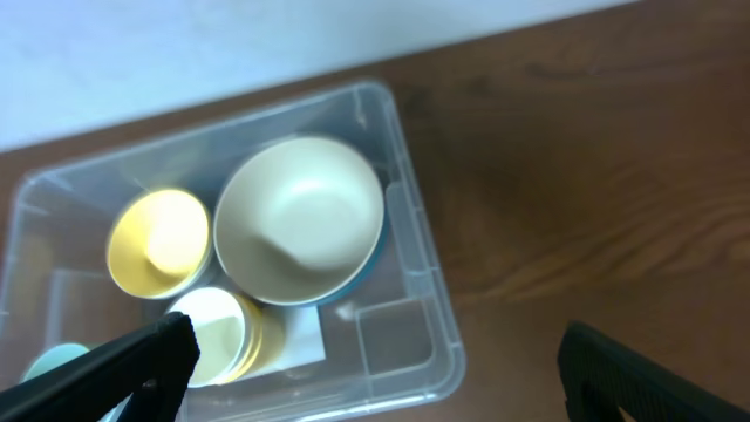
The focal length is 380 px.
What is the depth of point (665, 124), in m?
0.437
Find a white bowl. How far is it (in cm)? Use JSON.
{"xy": [300, 209], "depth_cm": 40.6}
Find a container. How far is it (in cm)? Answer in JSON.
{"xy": [391, 367], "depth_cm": 39.3}
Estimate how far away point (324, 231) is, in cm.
40.7
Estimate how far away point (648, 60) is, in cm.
47.0
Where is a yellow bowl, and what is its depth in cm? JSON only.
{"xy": [159, 236], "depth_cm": 42.9}
